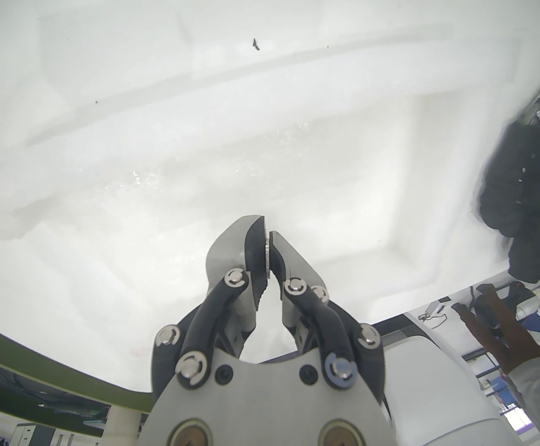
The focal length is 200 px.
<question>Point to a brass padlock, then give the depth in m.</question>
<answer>no brass padlock in view</answer>
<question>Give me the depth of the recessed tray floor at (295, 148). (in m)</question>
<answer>0.12 m</answer>
